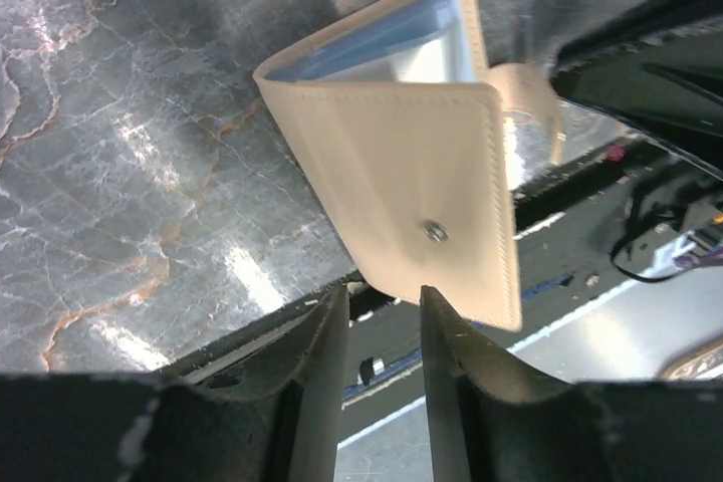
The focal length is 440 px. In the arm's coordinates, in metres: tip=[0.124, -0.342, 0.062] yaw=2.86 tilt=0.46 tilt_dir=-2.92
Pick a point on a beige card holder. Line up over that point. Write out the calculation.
Beige card holder: pixel (396, 145)
Going straight down, the gripper lands at: (344, 231)
Offset right in the picture ≈ 0.006 m
Offset up in the picture ≈ 0.053 m
Picture right, in the arm's axes = (cos(yaw), sin(yaw)) = (cos(2.86), sin(2.86)) = (-0.961, 0.278)
Picture up, in the arm's axes = (-sin(yaw), cos(yaw)) = (-0.278, -0.961)
Move = offset right × picture right + offset up × picture up = 0.006 × (-0.961, 0.278) + 0.053 × (-0.278, -0.961) = (-0.021, -0.049) m
Goal = tip + move = (0.124, -0.342) + (-0.021, -0.049) = (0.103, -0.391) m
Length of the move = √((-0.021)² + (-0.049)²) = 0.053 m
Lined up before the move (within 0.02 m)? 0.053 ≥ 0.02, so no
